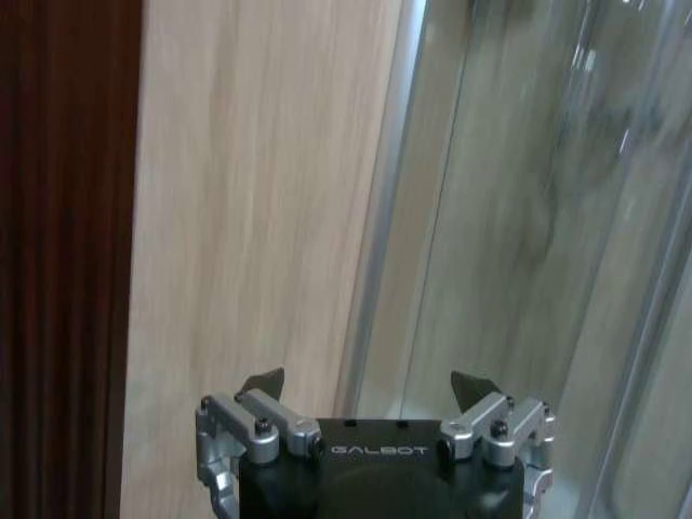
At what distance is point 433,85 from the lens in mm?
579

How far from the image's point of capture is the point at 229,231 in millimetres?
296

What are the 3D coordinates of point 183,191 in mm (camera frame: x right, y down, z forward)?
(-118, -37, 245)

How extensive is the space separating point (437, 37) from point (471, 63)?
0.065 meters

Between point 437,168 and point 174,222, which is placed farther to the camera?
point 437,168

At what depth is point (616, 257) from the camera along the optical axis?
0.532 meters

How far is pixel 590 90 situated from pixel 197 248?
1.874 ft

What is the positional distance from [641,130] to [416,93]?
0.327 m

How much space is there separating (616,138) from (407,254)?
0.336 meters

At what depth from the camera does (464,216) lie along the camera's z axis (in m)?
0.595

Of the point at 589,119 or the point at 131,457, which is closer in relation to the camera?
the point at 131,457

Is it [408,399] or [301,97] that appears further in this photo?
[408,399]

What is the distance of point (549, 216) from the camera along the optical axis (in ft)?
1.831

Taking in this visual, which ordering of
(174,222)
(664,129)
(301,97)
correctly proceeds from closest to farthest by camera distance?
(174,222) → (301,97) → (664,129)

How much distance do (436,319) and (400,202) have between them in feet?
0.557

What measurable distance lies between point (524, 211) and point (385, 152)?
0.236m

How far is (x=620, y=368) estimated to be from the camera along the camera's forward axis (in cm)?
54.7

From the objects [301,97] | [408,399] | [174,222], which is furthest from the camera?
[408,399]

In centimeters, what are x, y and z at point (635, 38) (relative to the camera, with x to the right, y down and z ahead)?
(40.4, -24.1, 50.4)

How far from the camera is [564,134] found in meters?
0.541

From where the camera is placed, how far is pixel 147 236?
227 mm

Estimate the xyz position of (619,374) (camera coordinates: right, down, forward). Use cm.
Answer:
(41.6, 13.0, 54.8)

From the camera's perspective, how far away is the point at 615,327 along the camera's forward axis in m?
0.544
